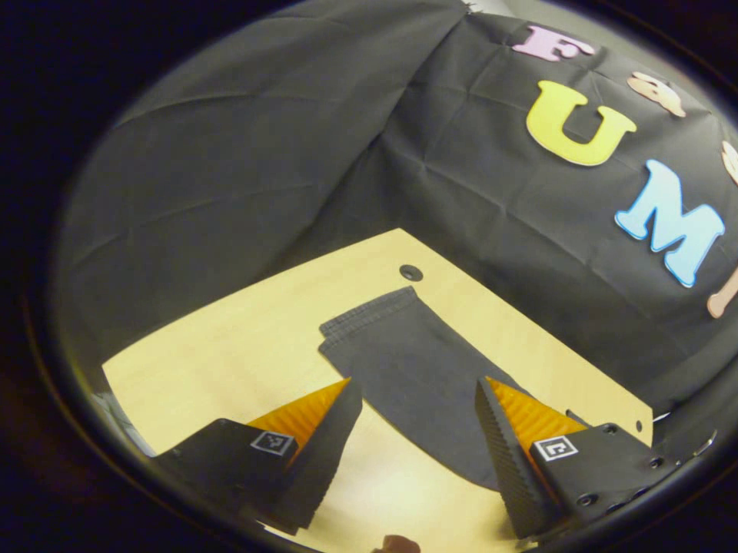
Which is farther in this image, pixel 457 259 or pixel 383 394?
pixel 457 259

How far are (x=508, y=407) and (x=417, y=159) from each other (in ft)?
3.419

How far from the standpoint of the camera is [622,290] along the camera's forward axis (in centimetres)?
44.8

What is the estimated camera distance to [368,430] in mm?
291

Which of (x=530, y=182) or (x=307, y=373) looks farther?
(x=530, y=182)

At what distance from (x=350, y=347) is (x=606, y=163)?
882 mm

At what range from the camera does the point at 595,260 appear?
50.7 centimetres

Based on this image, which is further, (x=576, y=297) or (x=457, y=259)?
(x=457, y=259)

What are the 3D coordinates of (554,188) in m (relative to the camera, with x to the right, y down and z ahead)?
(0.555, -0.321, 0.546)

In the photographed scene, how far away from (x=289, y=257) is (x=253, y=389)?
1027mm

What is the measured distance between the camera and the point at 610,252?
0.458 metres

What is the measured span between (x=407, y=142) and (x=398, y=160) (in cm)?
10.3

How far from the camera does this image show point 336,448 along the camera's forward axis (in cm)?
9.0

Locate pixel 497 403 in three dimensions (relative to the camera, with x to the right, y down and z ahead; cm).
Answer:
(5.9, 7.2, 9.2)

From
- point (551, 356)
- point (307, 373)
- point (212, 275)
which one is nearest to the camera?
point (307, 373)

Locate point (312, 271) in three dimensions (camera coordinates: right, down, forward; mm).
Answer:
(-123, -12, 518)

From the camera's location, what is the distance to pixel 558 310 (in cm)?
64.2

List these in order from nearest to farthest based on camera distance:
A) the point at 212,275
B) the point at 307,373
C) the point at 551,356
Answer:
the point at 307,373
the point at 551,356
the point at 212,275

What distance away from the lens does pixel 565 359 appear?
0.472 metres

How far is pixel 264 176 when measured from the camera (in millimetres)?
786

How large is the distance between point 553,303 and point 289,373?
815 mm

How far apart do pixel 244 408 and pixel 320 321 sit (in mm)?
218

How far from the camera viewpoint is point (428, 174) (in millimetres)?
889
